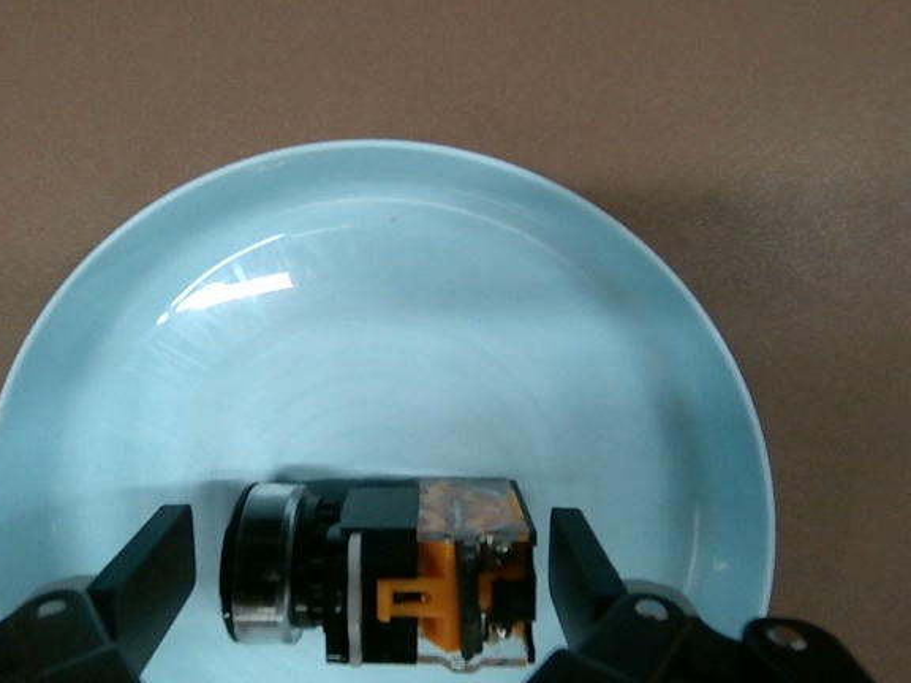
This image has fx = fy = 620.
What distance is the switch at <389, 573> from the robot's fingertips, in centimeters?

About 3.9 cm

